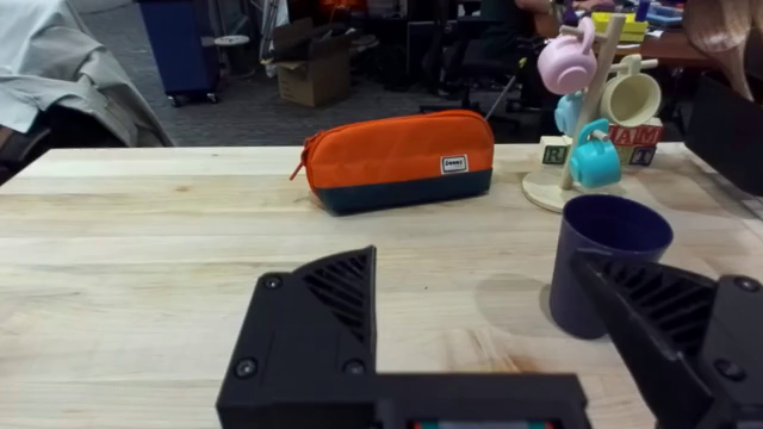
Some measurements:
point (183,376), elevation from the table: 0.00 m
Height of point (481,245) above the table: 0.00 m
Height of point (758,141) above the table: 0.09 m
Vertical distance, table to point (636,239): 0.08 m
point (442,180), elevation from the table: 0.03 m
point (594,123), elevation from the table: 0.11 m
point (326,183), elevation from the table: 0.04 m
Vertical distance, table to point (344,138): 0.09 m
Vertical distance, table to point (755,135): 0.10 m
